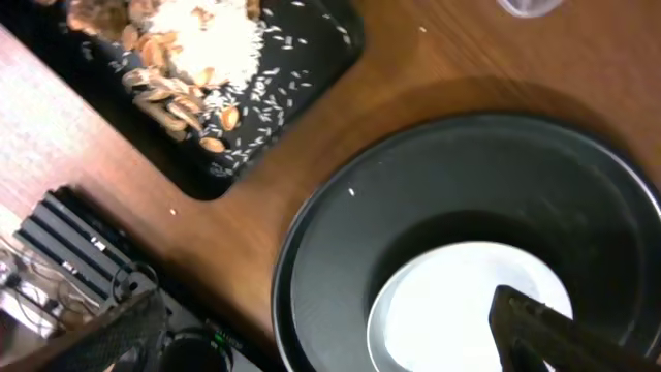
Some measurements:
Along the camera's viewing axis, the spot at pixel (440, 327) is 32.9 cm out.
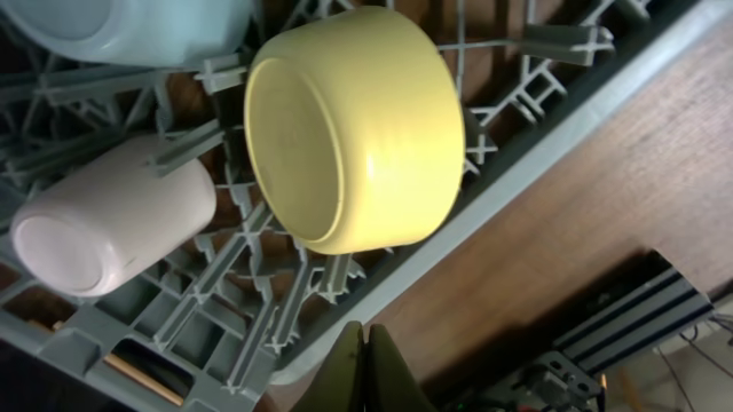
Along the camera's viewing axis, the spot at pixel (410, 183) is 14.5 cm out.
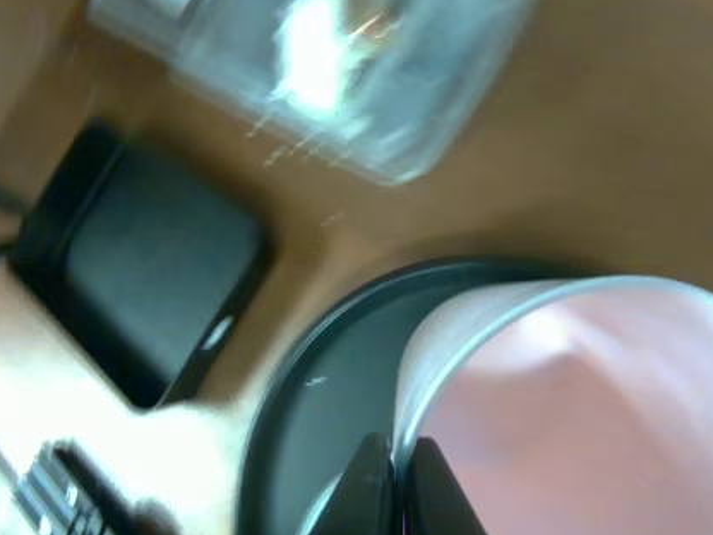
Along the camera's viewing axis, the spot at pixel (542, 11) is 42.8 cm out.
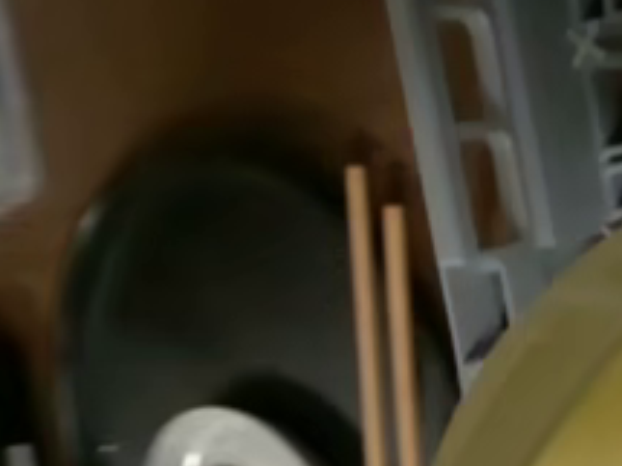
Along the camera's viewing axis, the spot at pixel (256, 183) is 49.7 cm out.
